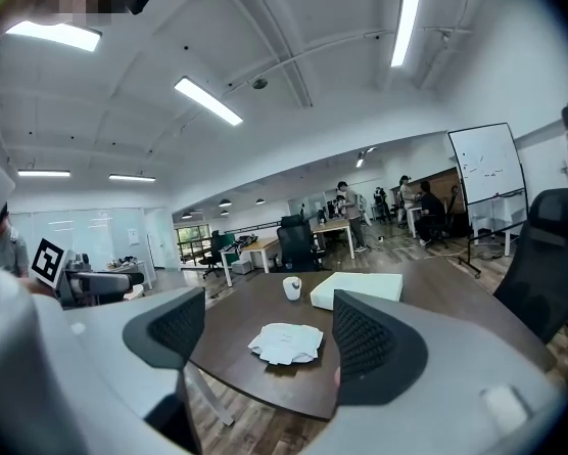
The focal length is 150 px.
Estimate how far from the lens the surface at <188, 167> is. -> 4.351 m
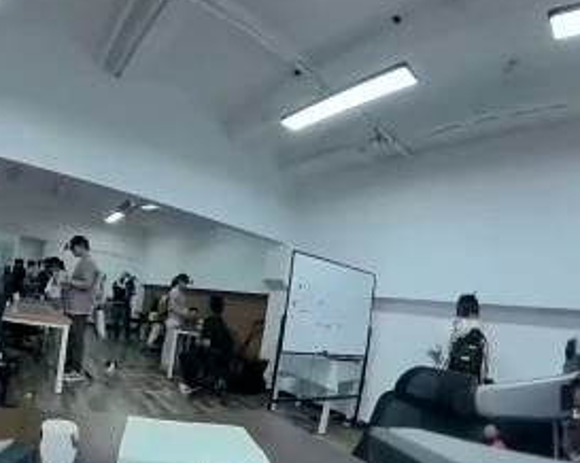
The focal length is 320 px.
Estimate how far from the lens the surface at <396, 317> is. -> 3.499 m
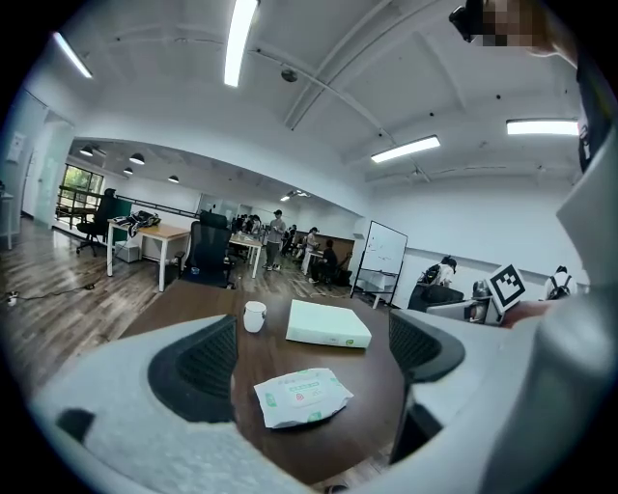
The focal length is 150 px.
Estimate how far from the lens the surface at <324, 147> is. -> 3.281 m
